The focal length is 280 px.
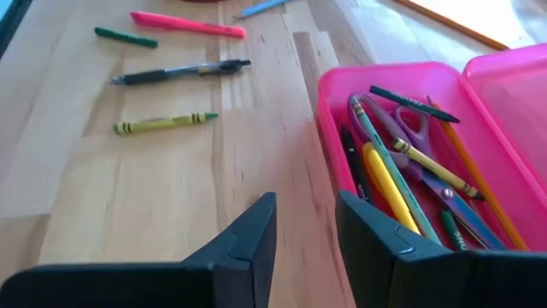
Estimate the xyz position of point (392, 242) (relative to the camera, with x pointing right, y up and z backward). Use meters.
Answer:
(0.026, -0.020, -0.064)

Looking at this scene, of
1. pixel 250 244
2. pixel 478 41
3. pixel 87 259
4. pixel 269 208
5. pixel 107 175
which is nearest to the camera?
pixel 250 244

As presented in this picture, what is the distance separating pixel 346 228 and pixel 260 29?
0.305 meters

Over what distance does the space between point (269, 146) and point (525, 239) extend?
0.213m

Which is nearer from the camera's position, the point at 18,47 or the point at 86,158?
the point at 86,158

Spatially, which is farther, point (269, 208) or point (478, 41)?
point (478, 41)

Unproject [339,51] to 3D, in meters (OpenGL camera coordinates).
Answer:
(0.070, 0.121, -0.320)

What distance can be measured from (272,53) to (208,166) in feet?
0.510

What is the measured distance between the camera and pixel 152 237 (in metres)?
0.202

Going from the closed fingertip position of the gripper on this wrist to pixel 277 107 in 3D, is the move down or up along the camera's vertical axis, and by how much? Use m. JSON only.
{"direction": "up", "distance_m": 0.067}

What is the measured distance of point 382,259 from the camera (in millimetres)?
64

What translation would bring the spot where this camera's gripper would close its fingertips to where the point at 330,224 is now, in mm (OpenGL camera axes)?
(30, -34, -106)

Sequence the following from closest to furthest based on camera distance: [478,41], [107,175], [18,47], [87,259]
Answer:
[87,259] < [107,175] < [18,47] < [478,41]

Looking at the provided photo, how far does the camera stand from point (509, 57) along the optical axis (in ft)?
0.881

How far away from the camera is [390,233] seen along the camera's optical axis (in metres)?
0.069

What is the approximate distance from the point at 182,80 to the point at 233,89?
5.3 centimetres

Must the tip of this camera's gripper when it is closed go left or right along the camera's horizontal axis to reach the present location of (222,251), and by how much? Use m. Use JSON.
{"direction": "left", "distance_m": 0.023}

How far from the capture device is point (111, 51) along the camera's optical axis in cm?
30.0

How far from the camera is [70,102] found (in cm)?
26.1

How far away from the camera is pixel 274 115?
10.50 inches

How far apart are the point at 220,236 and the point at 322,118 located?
20.0 cm

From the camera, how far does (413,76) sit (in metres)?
0.268

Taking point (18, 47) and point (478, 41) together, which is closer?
point (18, 47)

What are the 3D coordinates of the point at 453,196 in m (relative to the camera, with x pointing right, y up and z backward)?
(0.141, -0.032, -0.222)

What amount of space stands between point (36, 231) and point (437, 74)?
0.363 meters

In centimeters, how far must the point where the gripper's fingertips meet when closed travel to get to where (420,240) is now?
5.0

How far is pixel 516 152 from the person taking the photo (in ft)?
0.732
